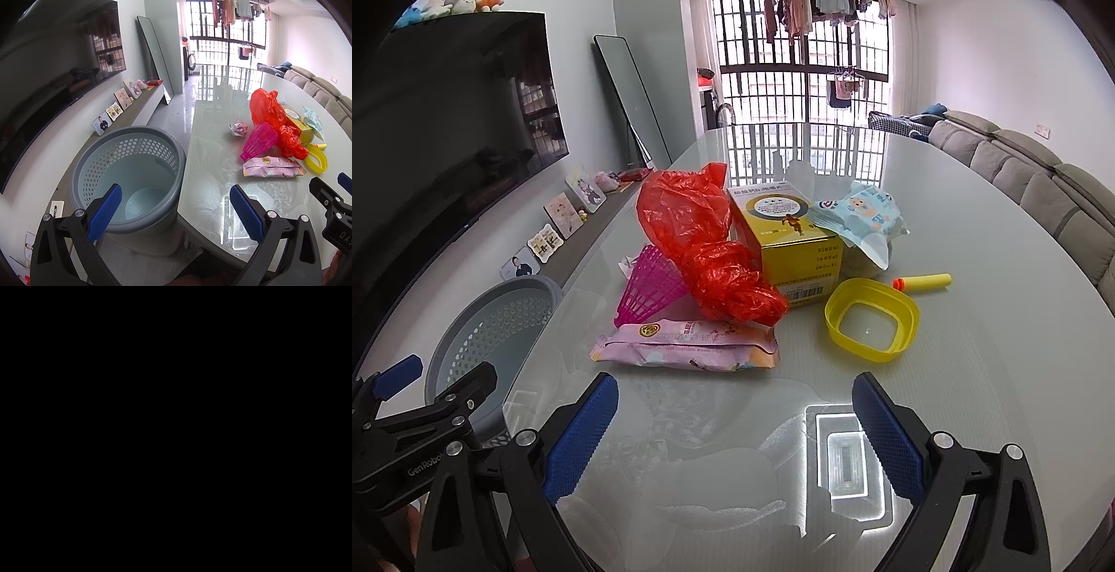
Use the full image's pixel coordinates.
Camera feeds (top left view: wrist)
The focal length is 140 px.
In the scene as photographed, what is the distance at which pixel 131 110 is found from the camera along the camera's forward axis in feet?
3.794

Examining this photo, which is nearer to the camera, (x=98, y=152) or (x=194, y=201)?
(x=194, y=201)

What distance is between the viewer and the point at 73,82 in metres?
0.592

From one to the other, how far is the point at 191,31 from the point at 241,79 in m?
3.554

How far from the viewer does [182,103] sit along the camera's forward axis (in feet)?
6.744

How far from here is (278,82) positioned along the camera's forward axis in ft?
2.168

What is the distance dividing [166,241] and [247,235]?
33.6 centimetres

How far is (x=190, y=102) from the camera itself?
6.837 feet

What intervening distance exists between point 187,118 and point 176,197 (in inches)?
62.73

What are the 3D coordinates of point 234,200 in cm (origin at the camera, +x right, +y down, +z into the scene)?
(4.8, 4.4, 9.9)

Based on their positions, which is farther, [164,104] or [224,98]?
[164,104]

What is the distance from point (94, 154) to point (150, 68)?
81.66 inches

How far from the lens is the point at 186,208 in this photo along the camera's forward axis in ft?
0.539

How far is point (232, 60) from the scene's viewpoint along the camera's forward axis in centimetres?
306.5

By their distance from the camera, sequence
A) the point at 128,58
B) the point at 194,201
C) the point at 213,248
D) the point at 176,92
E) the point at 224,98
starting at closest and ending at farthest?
the point at 213,248, the point at 194,201, the point at 224,98, the point at 128,58, the point at 176,92

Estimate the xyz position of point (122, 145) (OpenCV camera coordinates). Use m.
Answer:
(-0.153, -0.005, 0.366)

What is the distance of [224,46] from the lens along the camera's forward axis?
288.2cm
